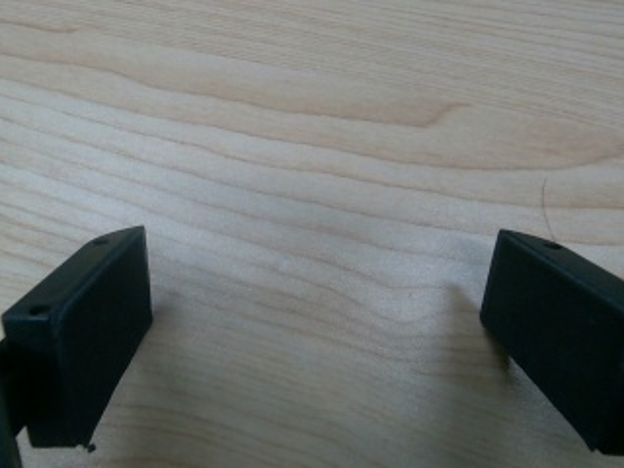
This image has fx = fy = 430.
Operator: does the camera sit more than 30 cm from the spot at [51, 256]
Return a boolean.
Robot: False
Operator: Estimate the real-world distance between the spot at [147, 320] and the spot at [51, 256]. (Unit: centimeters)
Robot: 6.1 cm
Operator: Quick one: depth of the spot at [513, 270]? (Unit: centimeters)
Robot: 9.5 cm
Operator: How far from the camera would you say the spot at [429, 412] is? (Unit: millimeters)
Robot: 127 mm
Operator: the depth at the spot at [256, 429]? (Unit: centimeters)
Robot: 12.3 cm
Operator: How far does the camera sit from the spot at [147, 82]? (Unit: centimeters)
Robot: 15.4 cm
